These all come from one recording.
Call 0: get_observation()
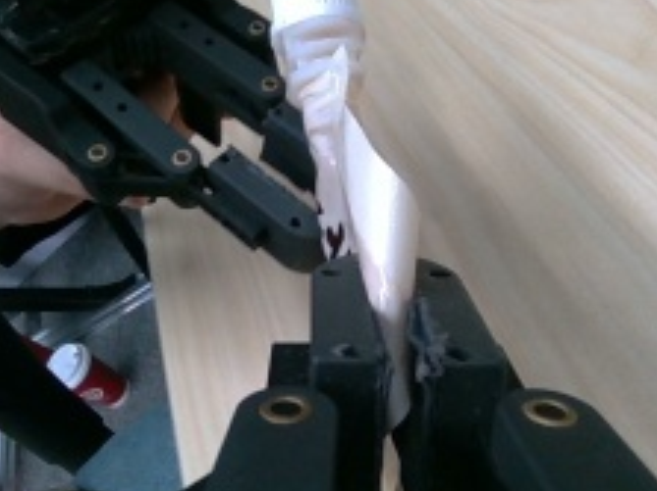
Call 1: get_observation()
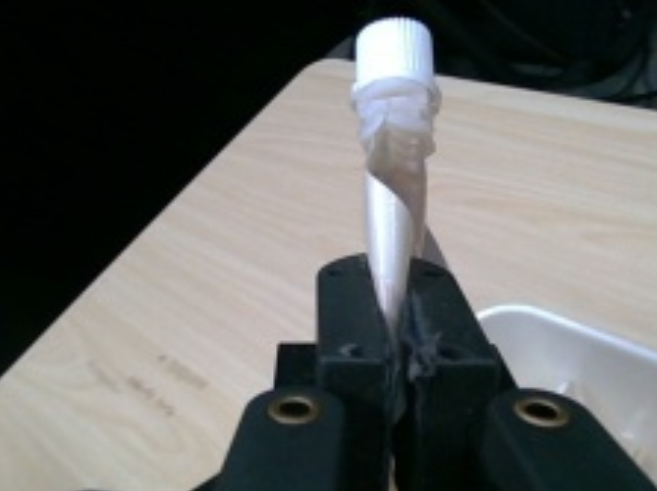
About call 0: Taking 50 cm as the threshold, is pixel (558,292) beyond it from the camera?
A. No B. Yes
A
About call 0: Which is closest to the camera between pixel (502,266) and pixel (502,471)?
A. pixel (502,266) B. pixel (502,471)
B
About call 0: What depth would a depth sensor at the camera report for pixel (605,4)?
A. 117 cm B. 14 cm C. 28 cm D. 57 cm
C
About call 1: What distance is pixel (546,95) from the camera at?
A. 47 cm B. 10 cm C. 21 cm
A
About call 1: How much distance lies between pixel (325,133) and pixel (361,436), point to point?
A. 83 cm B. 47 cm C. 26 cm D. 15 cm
B
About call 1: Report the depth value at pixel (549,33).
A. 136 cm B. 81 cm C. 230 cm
A
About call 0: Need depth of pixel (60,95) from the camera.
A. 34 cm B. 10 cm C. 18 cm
C
